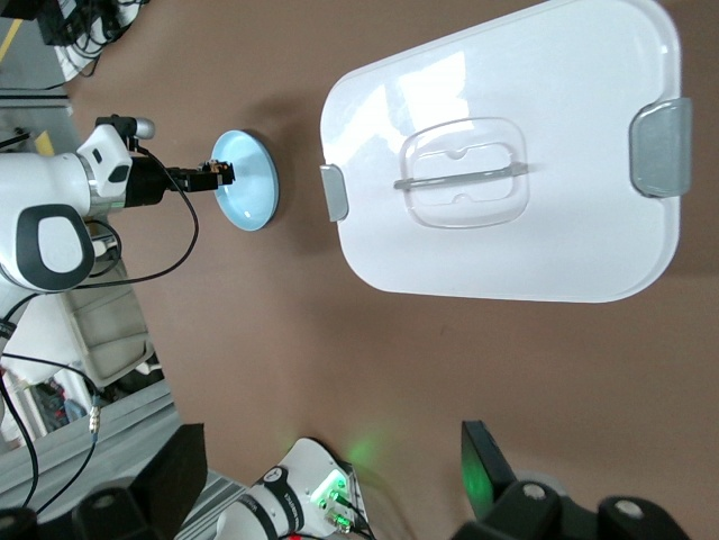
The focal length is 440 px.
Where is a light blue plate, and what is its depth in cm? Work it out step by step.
Pixel: (248, 201)
Edge pixels: (241, 132), (251, 229)
Span in the image = sqrt((251 - 241)^2 + (229 - 132)^2) = 98 px
True span: about 18.0 cm
Depth = focal length * true span / span in the image = 440 * 18.0 / 98 = 80.8 cm
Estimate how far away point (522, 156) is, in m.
0.362
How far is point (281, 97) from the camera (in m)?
0.713
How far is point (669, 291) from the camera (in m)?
0.461
